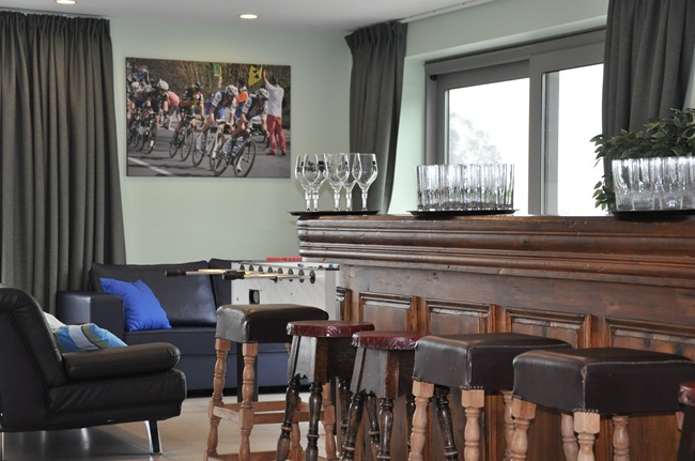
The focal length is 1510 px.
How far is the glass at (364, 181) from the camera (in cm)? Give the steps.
Opposite edges: (364, 153), (364, 211)
Physical size ≈ 21.6 cm
Size in the image = 211 − 153 = 58 px
Distance from the camera = focal length × physical size ÷ size in the image = 1510 × 21.6 ÷ 58 = 562.3 cm
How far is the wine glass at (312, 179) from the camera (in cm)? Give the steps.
Opposite edges: (312, 154), (315, 211)
Physical size ≈ 21.2 cm
Size in the image = √((315 − 312)² + (211 − 154)²) = 57 px
Distance from the camera = focal length × physical size ÷ size in the image = 1510 × 21.2 ÷ 57 = 561.6 cm
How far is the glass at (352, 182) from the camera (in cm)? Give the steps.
Opposite edges: (353, 153), (350, 211)
Physical size ≈ 21.9 cm
Size in the image = √((353 − 350)² + (211 − 153)²) = 58 px
Distance from the camera = focal length × physical size ÷ size in the image = 1510 × 21.9 ÷ 58 = 570.2 cm
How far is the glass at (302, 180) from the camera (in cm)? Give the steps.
Opposite edges: (304, 154), (307, 211)
Physical size ≈ 21.5 cm
Size in the image = √((307 − 304)² + (211 − 154)²) = 57 px
Distance from the camera = focal length × physical size ÷ size in the image = 1510 × 21.5 ÷ 57 = 569.6 cm
